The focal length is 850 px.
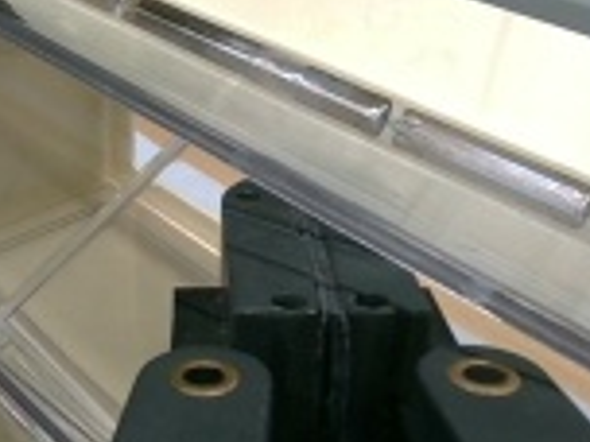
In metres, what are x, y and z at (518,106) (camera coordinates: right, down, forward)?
(0.043, -0.022, 0.167)

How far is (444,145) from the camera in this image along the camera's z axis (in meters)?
0.161

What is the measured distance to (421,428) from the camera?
0.073 meters

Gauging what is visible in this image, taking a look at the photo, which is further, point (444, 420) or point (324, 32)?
point (324, 32)

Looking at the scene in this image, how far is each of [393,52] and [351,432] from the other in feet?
0.388

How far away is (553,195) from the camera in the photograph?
0.485ft

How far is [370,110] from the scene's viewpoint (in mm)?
171

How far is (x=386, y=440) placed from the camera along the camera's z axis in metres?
0.086

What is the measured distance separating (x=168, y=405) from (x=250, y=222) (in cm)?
4.9

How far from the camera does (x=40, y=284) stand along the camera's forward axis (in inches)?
6.97

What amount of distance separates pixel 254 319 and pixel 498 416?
2.5 centimetres

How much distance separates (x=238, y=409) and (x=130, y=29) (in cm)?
15.1

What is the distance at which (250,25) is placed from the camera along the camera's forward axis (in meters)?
0.194

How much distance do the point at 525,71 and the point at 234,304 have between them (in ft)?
0.398

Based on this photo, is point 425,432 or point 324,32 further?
point 324,32

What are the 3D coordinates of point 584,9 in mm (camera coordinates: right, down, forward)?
(456, -338, 1375)

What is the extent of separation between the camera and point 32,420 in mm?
156

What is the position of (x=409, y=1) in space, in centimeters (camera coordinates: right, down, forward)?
(2.9, -5.6, 21.8)

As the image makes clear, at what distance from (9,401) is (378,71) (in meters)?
0.099

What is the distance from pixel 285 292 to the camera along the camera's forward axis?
3.45 inches
